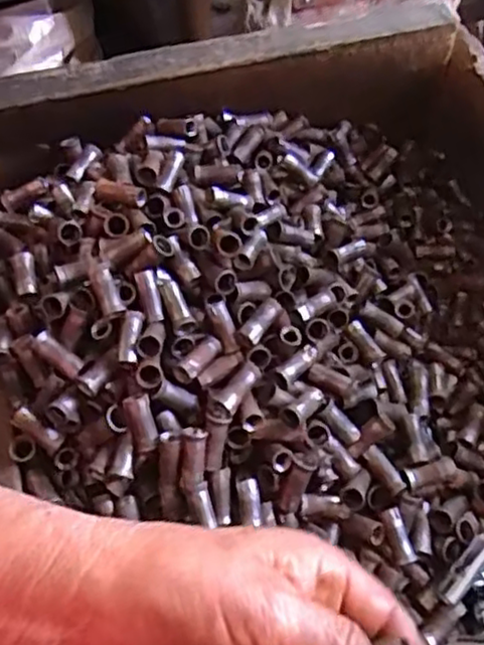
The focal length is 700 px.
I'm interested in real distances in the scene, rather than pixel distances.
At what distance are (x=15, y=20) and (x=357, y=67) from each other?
616mm

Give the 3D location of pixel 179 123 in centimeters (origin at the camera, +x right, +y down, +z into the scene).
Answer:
(-3.6, -11.5, 39.4)

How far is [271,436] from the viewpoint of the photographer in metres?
0.33

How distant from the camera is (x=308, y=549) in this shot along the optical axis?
273 millimetres

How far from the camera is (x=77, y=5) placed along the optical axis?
0.90 meters

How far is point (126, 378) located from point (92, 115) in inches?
6.44

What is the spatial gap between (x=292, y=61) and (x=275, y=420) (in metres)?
0.21

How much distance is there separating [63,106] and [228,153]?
95 millimetres

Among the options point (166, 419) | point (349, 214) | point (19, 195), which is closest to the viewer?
point (166, 419)

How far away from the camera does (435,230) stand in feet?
1.43

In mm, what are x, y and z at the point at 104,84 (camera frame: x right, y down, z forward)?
(-77, -133, 381)

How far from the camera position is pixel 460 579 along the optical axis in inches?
12.83

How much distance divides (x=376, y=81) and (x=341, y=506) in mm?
259

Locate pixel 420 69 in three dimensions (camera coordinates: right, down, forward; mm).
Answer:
(114, -162, 428)

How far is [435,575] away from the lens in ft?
1.10

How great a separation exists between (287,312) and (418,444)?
0.09 meters

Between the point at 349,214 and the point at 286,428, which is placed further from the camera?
the point at 349,214

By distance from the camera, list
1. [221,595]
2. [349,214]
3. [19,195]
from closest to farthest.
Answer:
[221,595]
[19,195]
[349,214]

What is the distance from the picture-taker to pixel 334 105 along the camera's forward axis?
1.430 ft

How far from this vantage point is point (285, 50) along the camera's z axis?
0.39 meters

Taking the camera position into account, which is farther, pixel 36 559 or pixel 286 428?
pixel 286 428

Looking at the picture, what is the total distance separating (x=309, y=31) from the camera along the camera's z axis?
1.291ft

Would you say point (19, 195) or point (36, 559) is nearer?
point (36, 559)
